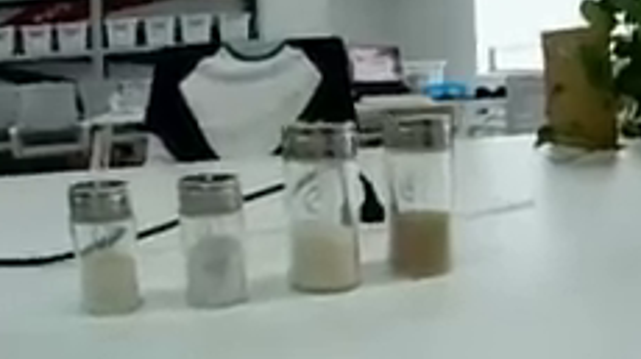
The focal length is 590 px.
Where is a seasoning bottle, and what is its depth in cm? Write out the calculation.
Pixel: (210, 198)
Opposite edges: (207, 173), (217, 303)
Apparent span = sqrt((217 - 207)**2 + (303 - 173)**2) = 130 px
Physical span ~ 9.1 cm
Depth = focal length * physical span / apparent span = 590 * 9.1 / 130 = 41.3 cm
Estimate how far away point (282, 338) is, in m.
0.35
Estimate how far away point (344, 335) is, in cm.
35.1
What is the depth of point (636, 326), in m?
0.32
